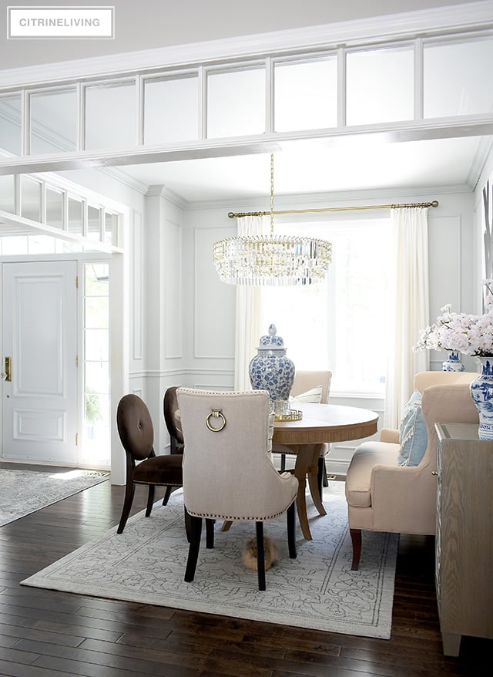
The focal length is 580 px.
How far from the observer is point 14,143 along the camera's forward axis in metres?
3.77

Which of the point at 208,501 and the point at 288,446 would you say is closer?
the point at 208,501

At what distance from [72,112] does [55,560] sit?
2.72m

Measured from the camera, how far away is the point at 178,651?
2.44 meters

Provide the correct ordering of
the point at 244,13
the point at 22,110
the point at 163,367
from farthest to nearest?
the point at 163,367 → the point at 22,110 → the point at 244,13

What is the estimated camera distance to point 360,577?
3.22 meters

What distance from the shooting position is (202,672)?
7.50ft

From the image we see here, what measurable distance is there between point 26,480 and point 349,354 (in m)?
3.37

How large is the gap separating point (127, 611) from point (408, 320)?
385 cm

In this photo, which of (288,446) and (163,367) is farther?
(163,367)

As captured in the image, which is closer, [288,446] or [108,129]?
[108,129]

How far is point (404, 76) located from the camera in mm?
3336

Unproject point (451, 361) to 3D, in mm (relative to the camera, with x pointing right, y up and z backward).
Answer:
(1754, -195, -4984)

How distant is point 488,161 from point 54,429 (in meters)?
4.85

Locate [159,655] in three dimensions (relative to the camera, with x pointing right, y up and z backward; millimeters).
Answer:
(-359, -1309, -2406)

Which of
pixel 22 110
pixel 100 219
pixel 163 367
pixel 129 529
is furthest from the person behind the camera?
pixel 163 367

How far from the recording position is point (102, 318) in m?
5.97

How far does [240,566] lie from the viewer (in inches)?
132

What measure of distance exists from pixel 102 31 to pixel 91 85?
30cm

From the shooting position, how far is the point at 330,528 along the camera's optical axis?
4.05 metres

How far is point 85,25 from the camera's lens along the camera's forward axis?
2.44 meters

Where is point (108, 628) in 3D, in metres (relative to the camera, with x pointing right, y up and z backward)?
(-0.62, -1.31, -2.63)

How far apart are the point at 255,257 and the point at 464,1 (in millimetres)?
2304
